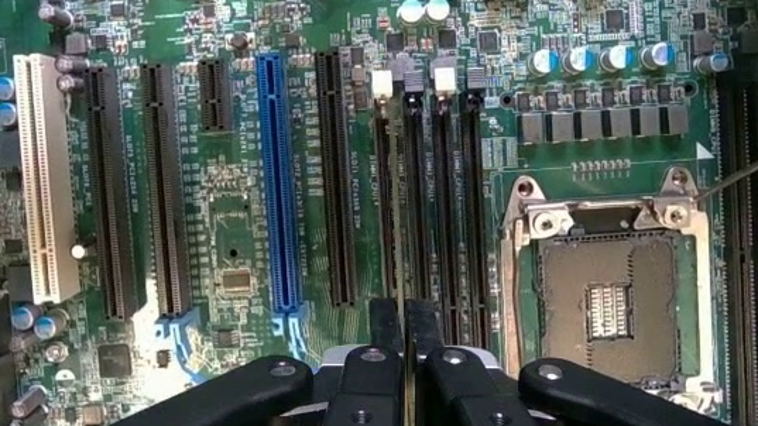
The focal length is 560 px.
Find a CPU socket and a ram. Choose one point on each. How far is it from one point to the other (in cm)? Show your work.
CPU socket: pixel (609, 296), depth: about 20.3 cm
Ram: pixel (398, 257), depth: about 20.2 cm
Difference in the image plane: about 7.9 cm
Depth difference = 20.3 - 20.2 = 0.1 cm
Distance = sqrt(difference in the image plane^2 + depth difference^2) = sqrt(7.9^2 + 0.1^2) = 7.9 cm
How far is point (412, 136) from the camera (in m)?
0.200
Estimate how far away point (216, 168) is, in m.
0.205
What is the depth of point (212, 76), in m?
0.193
